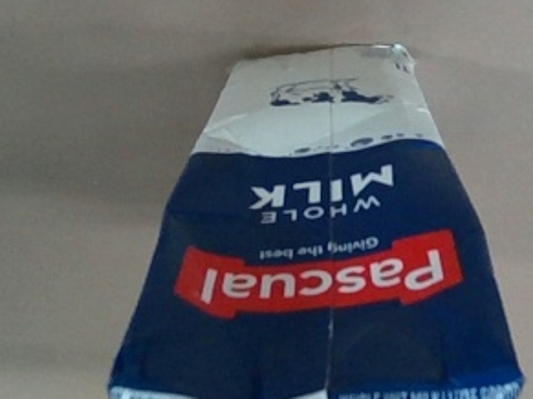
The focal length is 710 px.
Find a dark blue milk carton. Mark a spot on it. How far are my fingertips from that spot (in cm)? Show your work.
Where the fingertips would meet: at (322, 385), depth ≈ 16.4 cm
Dark blue milk carton: at (317, 354), depth ≈ 11.7 cm
Forward = object depth - fingertip depth = 11.7 - 16.4 = -4.7 cm
Right of the fingertips ≈ 0.2 cm
Down from the fingertips ≈ -2.2 cm
Distance = √(forward² + right² + down²) = √((-4.7)² + 0.2² + (-2.2)²) = 5.2 cm
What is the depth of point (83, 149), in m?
0.307
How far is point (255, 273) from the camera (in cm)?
13.9
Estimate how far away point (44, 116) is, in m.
0.300
